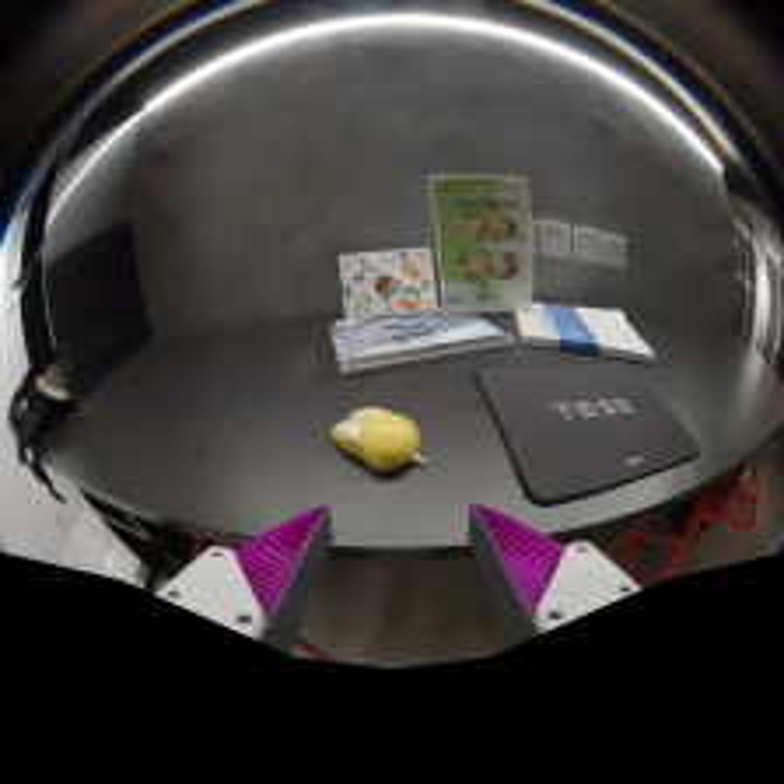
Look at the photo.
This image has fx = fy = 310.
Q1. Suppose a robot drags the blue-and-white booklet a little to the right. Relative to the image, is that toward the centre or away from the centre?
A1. away from the centre

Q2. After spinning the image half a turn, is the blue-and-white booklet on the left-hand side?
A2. yes

